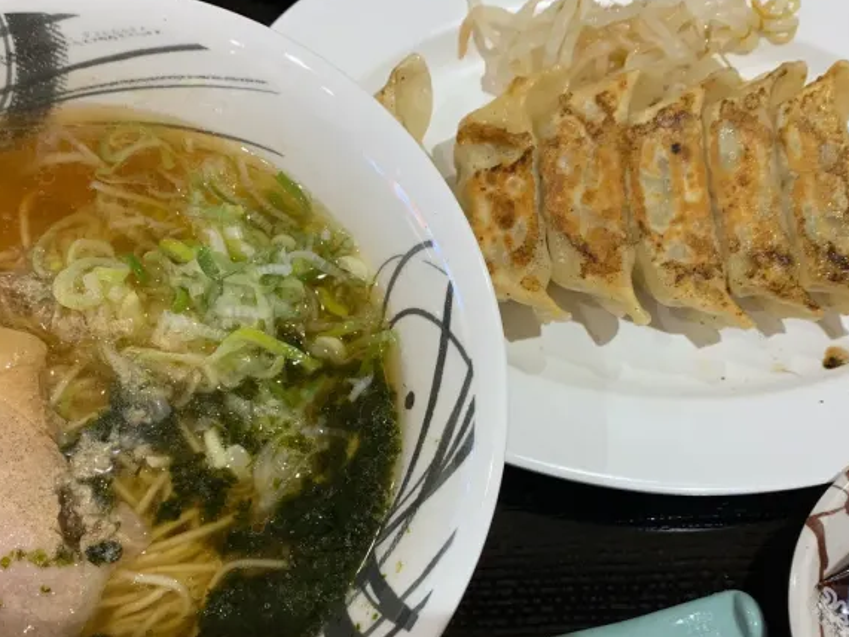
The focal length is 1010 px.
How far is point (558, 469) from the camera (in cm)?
29.1
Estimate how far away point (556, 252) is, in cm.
33.1
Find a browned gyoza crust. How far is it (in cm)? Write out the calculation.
Pixel: (504, 198)
Endpoints: (489, 103), (537, 314)
Size in the image = sqrt((537 - 489)^2 + (314 - 103)^2) = 216 px
True size: about 7.0 cm
Depth = focal length * true size / size in the image = 1010 * 7.0 / 216 = 32.7 cm
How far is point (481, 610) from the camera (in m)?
0.291
